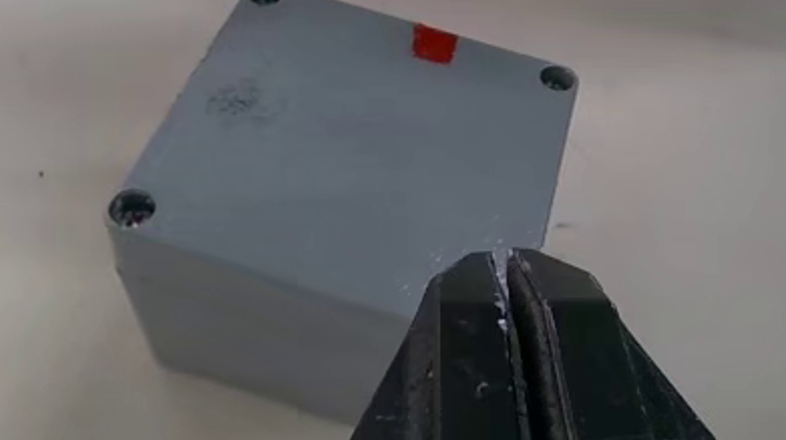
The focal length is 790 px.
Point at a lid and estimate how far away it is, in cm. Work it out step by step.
Pixel: (336, 147)
Edges: (176, 103), (546, 211)
Size in pixels = √((546 - 176)² + (211 - 103)²) = 385 px
Actual size ≈ 7.3 cm
Distance from the camera = focal length × actual size / size in pixels = 790 × 7.3 / 385 = 15.0 cm
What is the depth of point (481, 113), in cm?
16.1
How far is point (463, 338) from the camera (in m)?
0.074
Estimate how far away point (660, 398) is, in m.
0.067
